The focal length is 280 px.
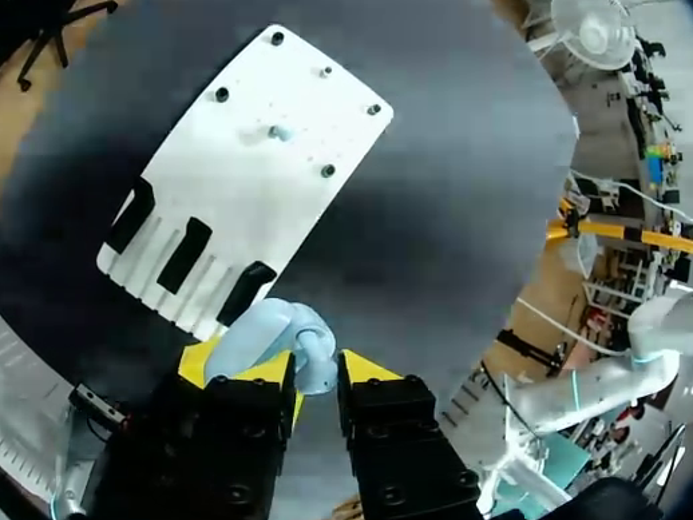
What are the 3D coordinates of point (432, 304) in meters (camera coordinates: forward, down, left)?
(0.324, 0.052, -0.103)

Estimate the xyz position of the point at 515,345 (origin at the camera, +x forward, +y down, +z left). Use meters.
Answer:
(0.797, 0.287, -0.570)

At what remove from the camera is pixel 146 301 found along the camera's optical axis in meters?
0.212

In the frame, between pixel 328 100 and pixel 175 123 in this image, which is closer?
pixel 175 123

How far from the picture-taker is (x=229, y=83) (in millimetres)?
205

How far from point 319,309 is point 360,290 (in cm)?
4.6

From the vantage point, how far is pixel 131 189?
0.647 ft

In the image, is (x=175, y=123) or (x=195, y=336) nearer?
(x=175, y=123)

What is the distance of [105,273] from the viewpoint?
0.654 ft

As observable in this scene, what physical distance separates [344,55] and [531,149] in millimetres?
319

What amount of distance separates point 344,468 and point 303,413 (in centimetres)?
14.5

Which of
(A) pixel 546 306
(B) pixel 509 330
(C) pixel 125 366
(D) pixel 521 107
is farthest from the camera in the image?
(A) pixel 546 306

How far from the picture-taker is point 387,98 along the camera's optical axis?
0.861 feet

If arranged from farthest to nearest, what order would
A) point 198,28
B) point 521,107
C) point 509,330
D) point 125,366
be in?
point 509,330, point 521,107, point 125,366, point 198,28

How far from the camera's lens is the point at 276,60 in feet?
0.702

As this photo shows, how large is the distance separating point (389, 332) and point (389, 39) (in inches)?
13.36

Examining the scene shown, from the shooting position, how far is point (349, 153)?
0.254 meters

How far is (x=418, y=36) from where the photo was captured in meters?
0.261

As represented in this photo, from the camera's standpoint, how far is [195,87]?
0.199 meters

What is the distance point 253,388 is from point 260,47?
280mm

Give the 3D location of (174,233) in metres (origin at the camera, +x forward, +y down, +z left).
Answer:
(0.213, -0.023, 0.149)

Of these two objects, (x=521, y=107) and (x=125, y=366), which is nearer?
(x=125, y=366)

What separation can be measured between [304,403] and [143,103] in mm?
359
